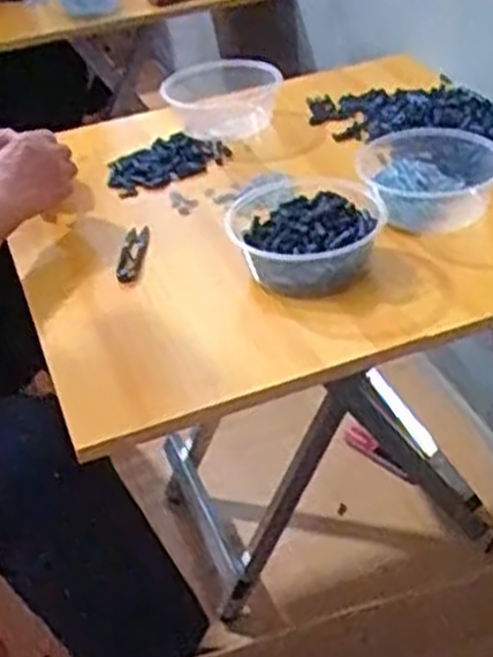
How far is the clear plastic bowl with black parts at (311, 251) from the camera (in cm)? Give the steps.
Opposite edges: (223, 221), (386, 221)
Actual size across the line of sight ≈ 15.7 cm
Apparent size = 386 - 223 = 163 px
Focal length ≈ 920 px
Depth = focal length · actual size / apparent size = 920 · 15.7 / 163 = 88.6 cm
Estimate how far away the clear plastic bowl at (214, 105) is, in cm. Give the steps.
Opposite edges: (159, 88), (280, 87)
Actual size across the line of sight ≈ 15.7 cm
Apparent size = √((280 - 159)² + (88 - 87)²) = 121 px
Depth = focal length · actual size / apparent size = 920 · 15.7 / 121 = 119.4 cm
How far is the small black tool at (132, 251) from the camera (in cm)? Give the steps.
Opposite edges: (141, 226), (124, 284)
Actual size across the line of sight ≈ 6.2 cm
Apparent size = √((141 - 124)² + (284 - 226)²) = 60 px
Depth = focal length · actual size / apparent size = 920 · 6.2 / 60 = 95.1 cm
